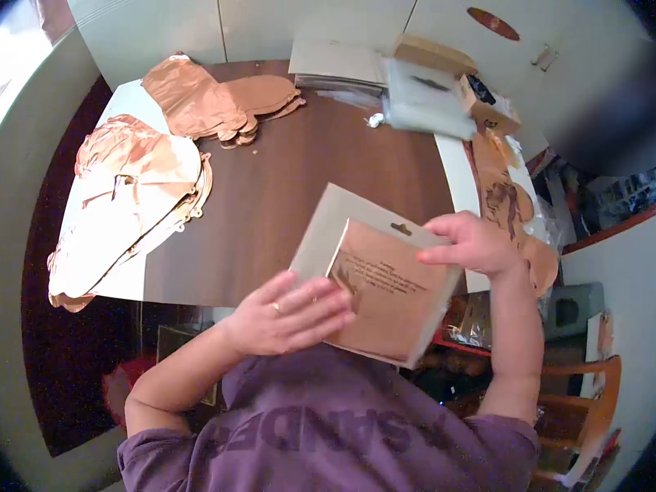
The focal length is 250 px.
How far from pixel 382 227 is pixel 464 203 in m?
0.287

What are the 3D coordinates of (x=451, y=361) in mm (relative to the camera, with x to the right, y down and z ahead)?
(400, 375, 679)

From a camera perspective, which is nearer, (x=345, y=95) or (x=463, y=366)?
(x=345, y=95)

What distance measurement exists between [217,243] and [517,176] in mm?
711

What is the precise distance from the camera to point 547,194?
1.715 feet

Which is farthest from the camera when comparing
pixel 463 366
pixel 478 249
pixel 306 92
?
pixel 463 366

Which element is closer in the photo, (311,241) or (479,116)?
(311,241)

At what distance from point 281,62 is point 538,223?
0.744m

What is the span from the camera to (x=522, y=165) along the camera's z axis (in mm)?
527

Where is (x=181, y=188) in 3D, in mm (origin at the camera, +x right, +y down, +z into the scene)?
(-247, -96, 367)

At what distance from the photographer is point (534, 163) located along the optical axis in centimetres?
60.5

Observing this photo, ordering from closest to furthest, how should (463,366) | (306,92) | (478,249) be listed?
(478,249) → (306,92) → (463,366)

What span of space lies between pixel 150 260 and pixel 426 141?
0.583 metres

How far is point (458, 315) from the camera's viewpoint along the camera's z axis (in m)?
0.729

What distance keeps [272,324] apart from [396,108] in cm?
48.3

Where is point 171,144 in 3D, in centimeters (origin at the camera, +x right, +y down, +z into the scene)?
(-29.5, -19.1, 38.2)

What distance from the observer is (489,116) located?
494mm

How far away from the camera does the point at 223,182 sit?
38.7 centimetres

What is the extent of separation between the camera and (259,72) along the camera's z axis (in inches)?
18.03

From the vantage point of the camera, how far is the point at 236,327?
0.264 metres

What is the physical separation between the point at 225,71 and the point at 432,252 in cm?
59.6

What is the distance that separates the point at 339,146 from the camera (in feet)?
1.449
